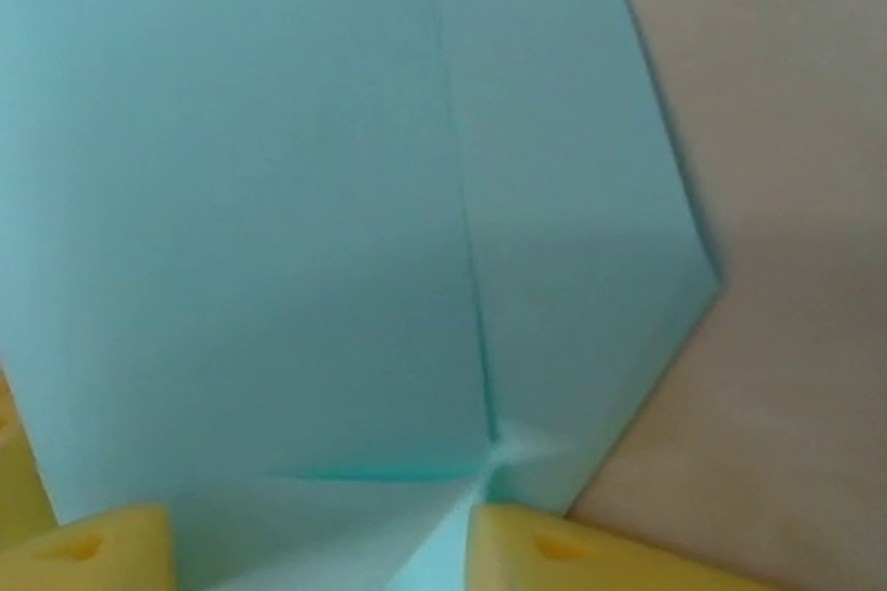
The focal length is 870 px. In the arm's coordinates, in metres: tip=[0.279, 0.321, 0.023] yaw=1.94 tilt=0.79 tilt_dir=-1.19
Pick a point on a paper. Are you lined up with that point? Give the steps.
Paper: pixel (254, 9)
Spot straight below the gripper: (330, 537)
Offset right in the image ≈ -0.013 m
Offset up in the image ≈ 0.054 m
Image right, in the arm's axes = (cos(yaw), sin(yaw)) = (cos(1.94), sin(1.94)) = (-0.361, 0.933)
Image up, in the arm's axes = (-sin(yaw), cos(yaw)) = (-0.933, -0.361)
Move = offset right × image right + offset up × image up = -0.013 × (-0.361, 0.933) + 0.054 × (-0.933, -0.361) = (-0.046, -0.032) m
New position = tip + move = (0.279, 0.321) + (-0.046, -0.032) = (0.233, 0.289) m
Distance to move = √((-0.046)² + (-0.032)²) = 0.056 m
Lined up (within 0.02 m)? 0.056 ≥ 0.02, so no
